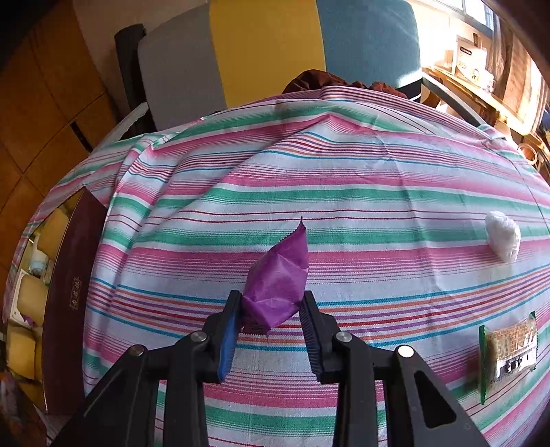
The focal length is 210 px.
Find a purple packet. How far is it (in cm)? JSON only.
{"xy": [275, 280], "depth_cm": 9.8}
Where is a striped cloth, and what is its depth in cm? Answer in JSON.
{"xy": [394, 185], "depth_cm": 17.5}
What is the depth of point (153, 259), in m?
0.165
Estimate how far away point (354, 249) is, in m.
0.150
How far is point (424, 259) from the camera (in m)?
0.135
